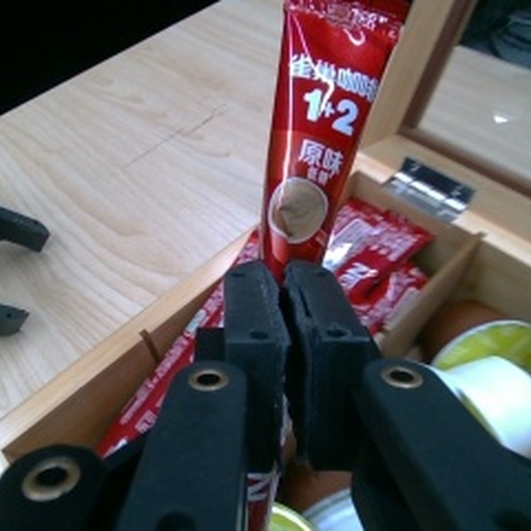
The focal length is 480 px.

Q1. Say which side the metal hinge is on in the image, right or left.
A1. Right

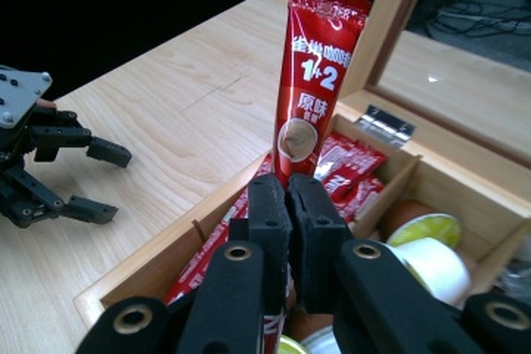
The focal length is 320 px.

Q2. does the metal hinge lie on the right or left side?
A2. Right

